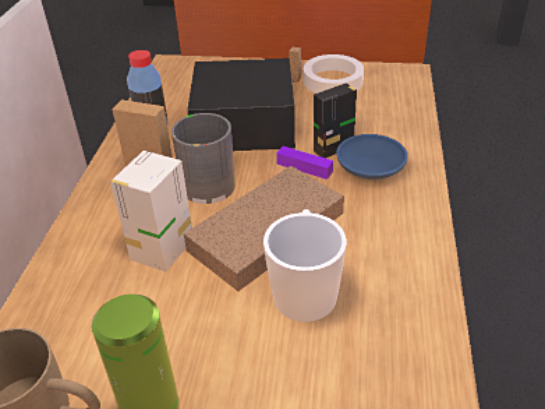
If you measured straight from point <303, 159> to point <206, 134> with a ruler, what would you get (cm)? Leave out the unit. 13.5
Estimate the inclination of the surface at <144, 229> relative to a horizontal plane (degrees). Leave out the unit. 90
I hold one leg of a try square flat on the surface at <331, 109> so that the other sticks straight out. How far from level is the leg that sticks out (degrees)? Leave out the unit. 0
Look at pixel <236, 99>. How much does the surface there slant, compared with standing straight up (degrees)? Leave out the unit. 90
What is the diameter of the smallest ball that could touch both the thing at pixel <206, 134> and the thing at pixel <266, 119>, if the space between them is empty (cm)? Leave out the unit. 4.2
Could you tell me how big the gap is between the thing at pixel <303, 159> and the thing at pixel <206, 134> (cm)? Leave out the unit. 6.7
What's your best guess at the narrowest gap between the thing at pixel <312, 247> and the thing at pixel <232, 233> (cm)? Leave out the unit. 1.0
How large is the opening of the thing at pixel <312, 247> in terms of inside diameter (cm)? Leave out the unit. 7.5
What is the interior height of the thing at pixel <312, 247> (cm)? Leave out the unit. 7.9
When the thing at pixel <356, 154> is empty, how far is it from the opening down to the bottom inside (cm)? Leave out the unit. 1.9
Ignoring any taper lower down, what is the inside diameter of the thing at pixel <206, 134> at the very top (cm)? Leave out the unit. 6.9
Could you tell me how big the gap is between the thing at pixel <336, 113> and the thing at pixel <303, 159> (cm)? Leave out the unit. 2.0
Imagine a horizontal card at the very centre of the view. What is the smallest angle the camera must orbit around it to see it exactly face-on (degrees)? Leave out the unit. 50
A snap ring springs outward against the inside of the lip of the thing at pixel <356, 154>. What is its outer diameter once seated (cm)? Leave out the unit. 8.9
